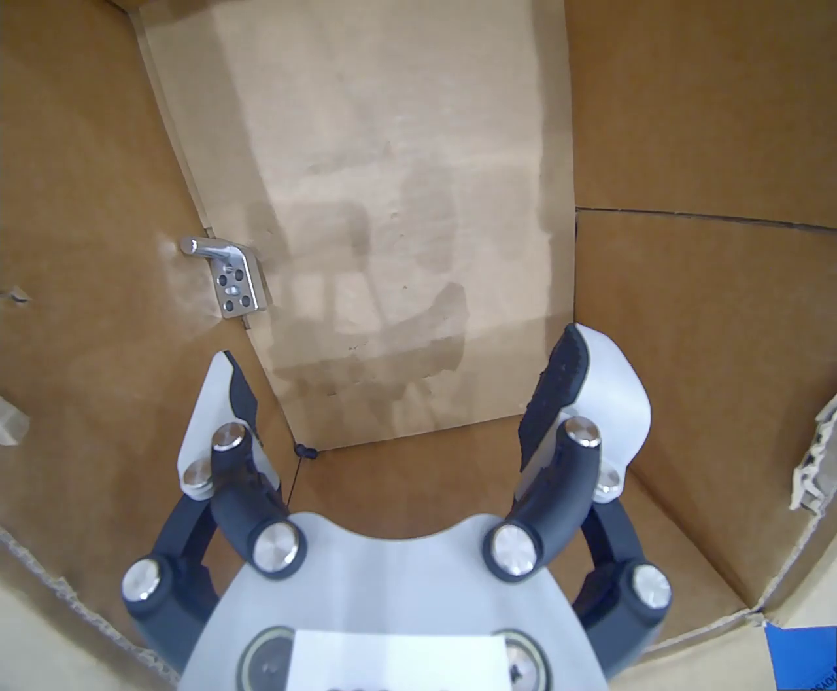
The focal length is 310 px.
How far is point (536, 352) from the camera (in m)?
0.222
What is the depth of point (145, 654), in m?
0.086
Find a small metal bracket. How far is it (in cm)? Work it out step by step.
Position in the image: (233, 265)
Edge pixels: (209, 238), (255, 311)
Span in the image = sqrt((255 - 209)**2 + (311 - 238)**2) = 86 px
Real span ~ 4.4 cm
Depth = focal length * real span / span in the image = 310 * 4.4 / 86 = 15.9 cm
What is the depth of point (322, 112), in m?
0.159
